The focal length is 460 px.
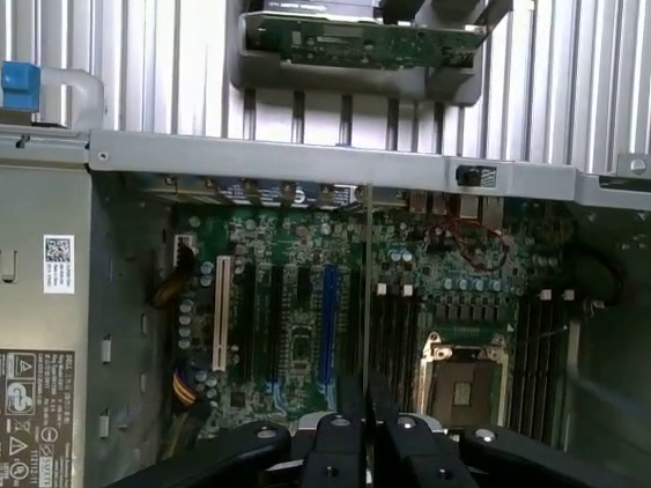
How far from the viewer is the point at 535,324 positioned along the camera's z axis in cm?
37.9

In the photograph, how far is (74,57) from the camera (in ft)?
1.152

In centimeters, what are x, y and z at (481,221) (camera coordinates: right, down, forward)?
(11.7, -1.7, 34.1)

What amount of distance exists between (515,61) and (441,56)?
0.105 m

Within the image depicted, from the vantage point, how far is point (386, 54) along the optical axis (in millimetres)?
334

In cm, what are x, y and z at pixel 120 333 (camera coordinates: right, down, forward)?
(-11.1, 4.9, 24.4)

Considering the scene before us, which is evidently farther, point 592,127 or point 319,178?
point 592,127

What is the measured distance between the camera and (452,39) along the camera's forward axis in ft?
1.016

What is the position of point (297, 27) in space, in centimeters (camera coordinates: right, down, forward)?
(-1.8, -14.2, 30.1)

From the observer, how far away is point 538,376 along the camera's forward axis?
0.381m

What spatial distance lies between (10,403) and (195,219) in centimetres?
18.0

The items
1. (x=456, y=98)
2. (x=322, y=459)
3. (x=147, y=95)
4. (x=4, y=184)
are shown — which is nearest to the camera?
(x=322, y=459)

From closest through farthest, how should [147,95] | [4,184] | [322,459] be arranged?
[322,459] < [4,184] < [147,95]

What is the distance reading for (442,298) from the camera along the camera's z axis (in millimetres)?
370

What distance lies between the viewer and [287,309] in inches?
14.03

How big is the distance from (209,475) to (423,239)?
0.302m

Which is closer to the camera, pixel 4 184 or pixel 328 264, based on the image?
pixel 4 184

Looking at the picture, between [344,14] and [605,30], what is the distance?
26.3 centimetres

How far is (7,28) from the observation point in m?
0.345

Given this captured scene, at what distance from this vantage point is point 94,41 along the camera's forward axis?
35.3cm

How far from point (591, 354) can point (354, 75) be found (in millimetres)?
296

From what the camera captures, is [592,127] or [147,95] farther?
[592,127]

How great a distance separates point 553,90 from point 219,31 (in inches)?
11.36
